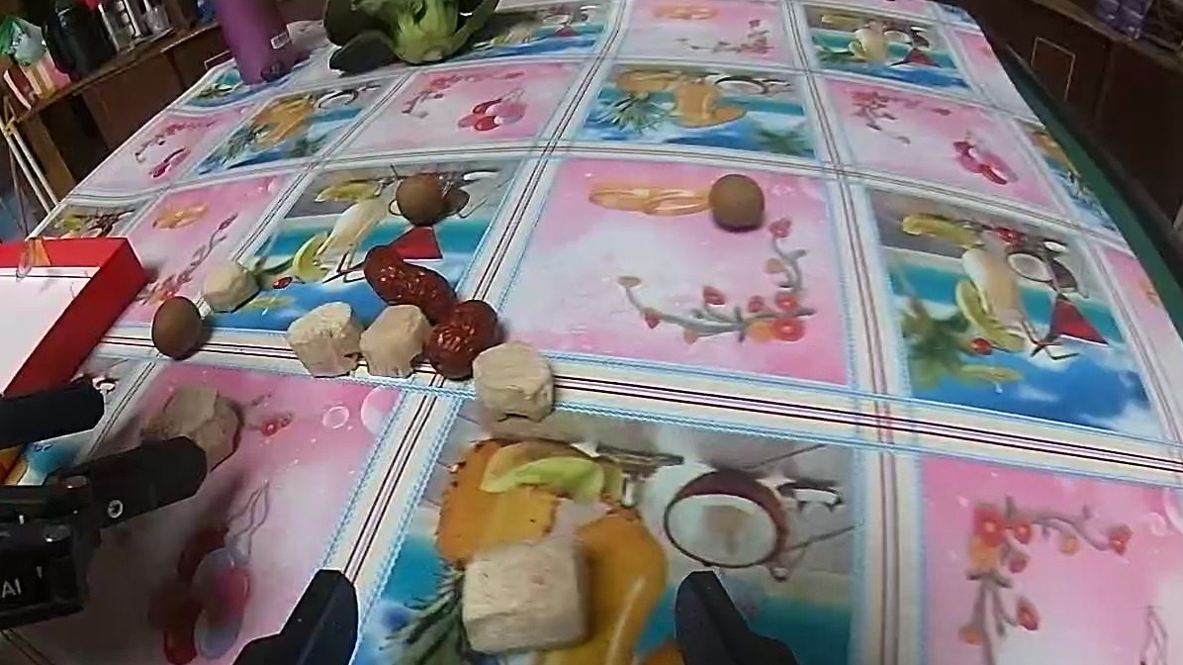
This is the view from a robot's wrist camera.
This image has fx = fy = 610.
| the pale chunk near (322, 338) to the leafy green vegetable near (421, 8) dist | 0.32 m |
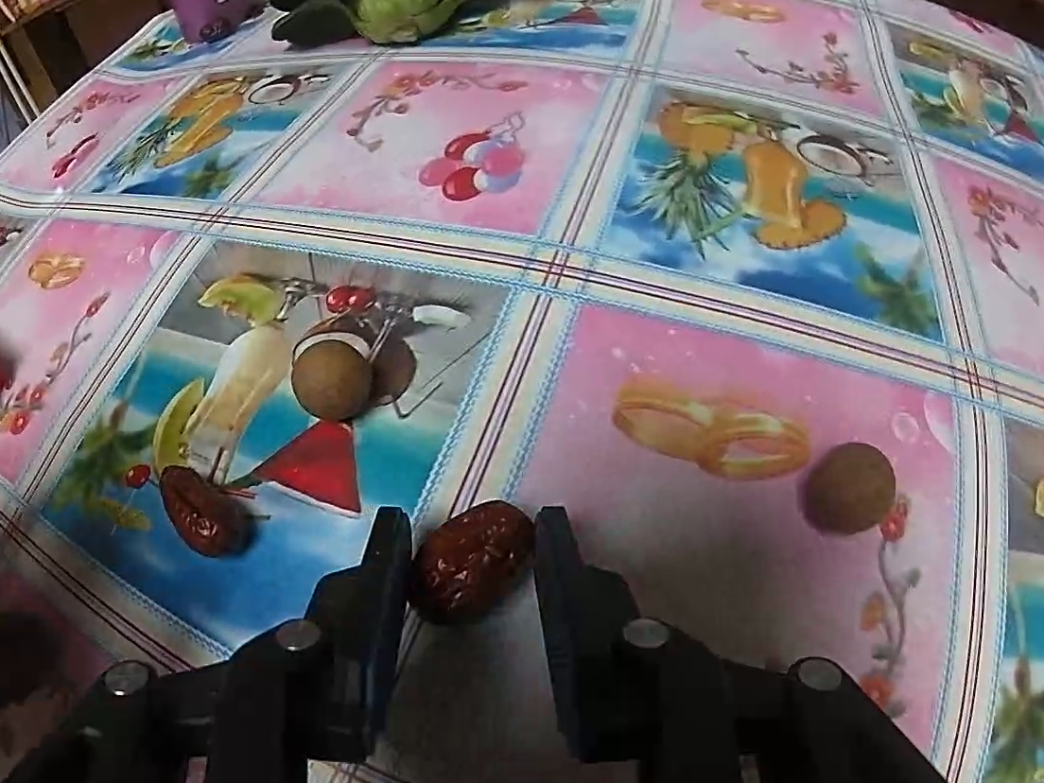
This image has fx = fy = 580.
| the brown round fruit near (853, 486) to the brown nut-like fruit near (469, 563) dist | 0.08 m |
